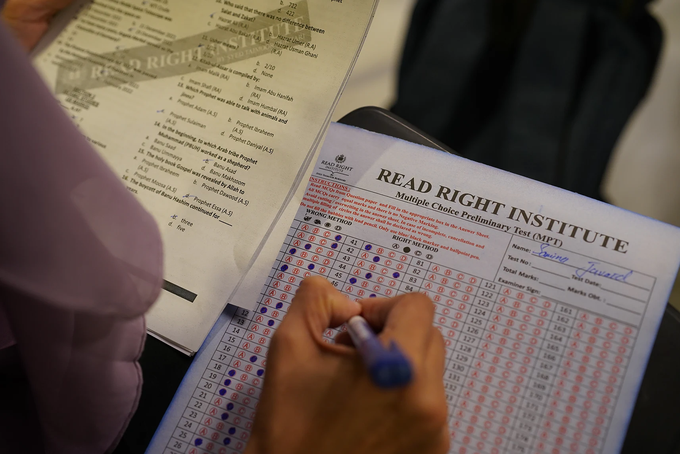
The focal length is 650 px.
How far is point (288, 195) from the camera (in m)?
0.499
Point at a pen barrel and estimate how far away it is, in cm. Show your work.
Location: (379, 356)
Opposite edges: (349, 320), (404, 385)
Span in the image = sqrt((404 - 349)^2 + (385 - 320)^2) = 85 px
True span ≈ 4.4 cm
Distance from the camera = focal length * true span / span in the image = 650 * 4.4 / 85 = 33.6 cm
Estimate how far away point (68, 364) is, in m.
0.396
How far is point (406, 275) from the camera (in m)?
0.480
